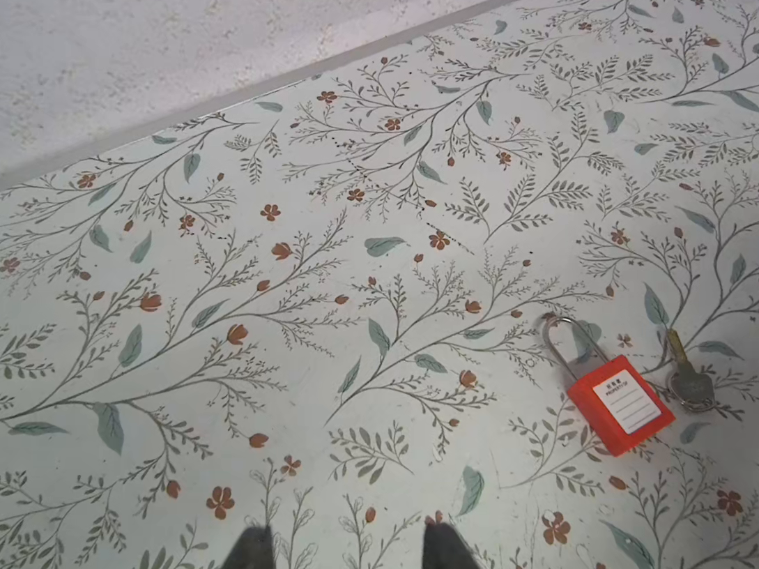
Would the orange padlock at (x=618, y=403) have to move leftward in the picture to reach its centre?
Yes.

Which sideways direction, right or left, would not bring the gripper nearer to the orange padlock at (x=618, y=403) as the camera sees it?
Left.

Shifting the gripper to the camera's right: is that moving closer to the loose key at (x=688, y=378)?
Yes.

